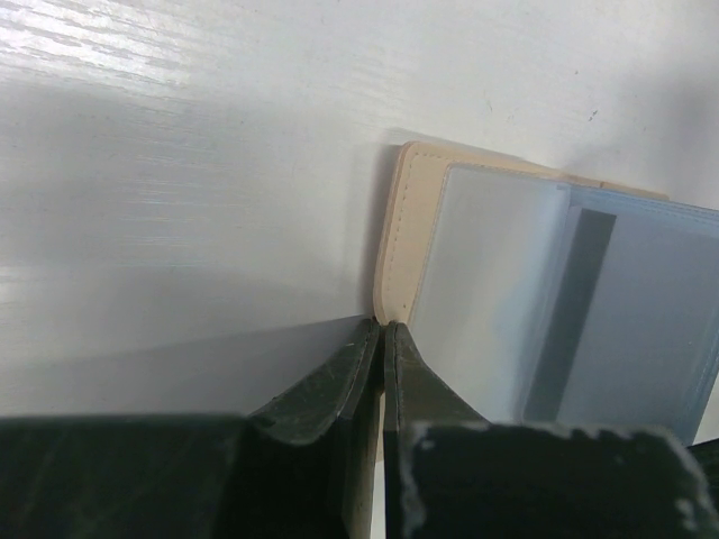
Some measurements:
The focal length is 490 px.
[INFO] more distant of the point at x=292, y=247 / the point at x=629, y=48: the point at x=629, y=48
[INFO] the point at x=692, y=122 camera range: 8 inches
[INFO] the point at x=18, y=128 z distance from camera: 4 inches
[INFO] the point at x=464, y=280 to the point at x=99, y=426 depth separation: 5 inches
[INFO] the point at x=87, y=58 depth estimate: 4 inches
[INFO] the point at x=87, y=58 / the point at x=629, y=48 distance: 7 inches
